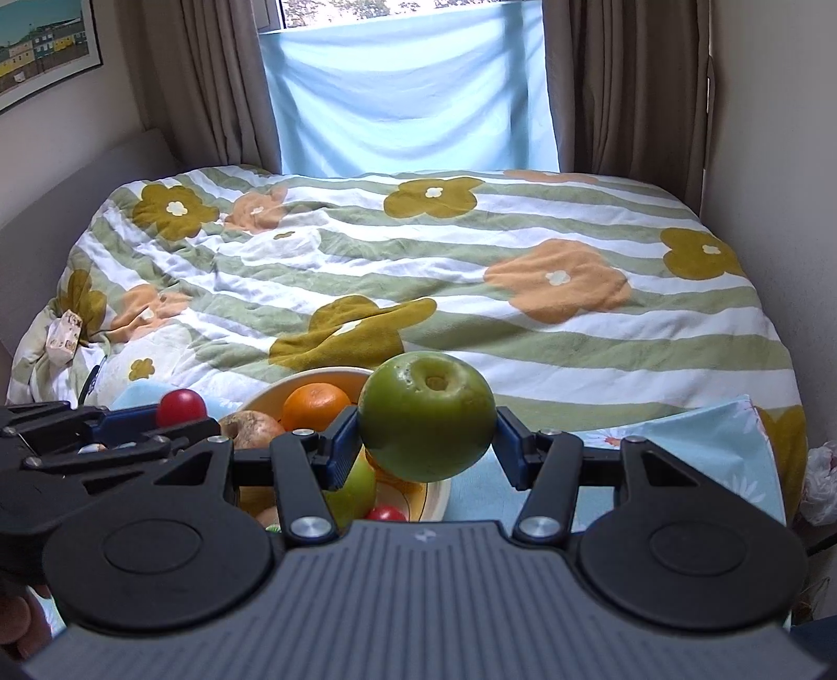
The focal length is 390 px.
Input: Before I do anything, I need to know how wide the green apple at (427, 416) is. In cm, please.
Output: around 4.6 centimeters
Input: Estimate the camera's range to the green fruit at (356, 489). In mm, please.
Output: around 233 millimeters
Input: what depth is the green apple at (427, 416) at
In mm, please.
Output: around 117 millimeters
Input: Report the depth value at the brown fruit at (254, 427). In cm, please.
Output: around 25.6 centimeters
